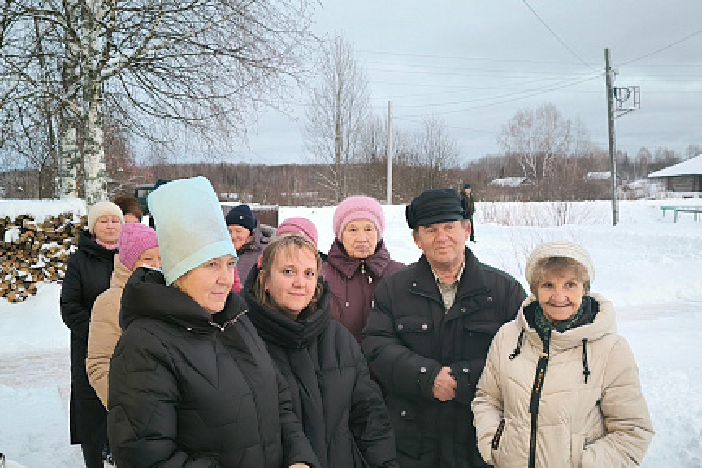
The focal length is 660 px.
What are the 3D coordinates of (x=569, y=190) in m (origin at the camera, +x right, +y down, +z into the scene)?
(10.54, -2.08, 34.00)

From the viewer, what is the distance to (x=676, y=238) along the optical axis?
15984 mm

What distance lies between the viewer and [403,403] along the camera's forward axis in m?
2.73

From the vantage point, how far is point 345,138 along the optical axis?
96.0 feet

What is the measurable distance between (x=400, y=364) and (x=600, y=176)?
49.3 metres

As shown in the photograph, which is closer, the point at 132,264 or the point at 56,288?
the point at 132,264

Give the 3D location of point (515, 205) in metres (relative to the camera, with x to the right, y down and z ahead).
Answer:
(5.26, -0.90, 22.29)

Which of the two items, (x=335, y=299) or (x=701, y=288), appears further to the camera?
(x=701, y=288)

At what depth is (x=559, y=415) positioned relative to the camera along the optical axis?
225 centimetres

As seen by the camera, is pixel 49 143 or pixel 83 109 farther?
pixel 49 143

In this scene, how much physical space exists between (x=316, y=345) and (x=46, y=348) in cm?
643

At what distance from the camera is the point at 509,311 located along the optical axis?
277cm

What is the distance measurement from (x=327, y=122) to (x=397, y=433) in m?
26.8

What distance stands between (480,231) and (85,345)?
622 inches

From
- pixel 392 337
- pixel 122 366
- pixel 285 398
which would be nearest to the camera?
pixel 122 366

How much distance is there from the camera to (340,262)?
10.5 feet

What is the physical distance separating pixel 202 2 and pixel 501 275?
7.76m

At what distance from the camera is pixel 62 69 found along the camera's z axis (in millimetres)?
9133

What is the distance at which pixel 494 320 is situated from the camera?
273cm

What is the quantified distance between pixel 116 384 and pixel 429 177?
2961 cm

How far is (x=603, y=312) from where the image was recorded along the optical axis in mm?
2335

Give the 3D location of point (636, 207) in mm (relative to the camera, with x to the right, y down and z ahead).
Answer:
(11167, -1036, 27882)

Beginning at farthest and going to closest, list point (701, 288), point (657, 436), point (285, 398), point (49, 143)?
point (49, 143), point (701, 288), point (657, 436), point (285, 398)
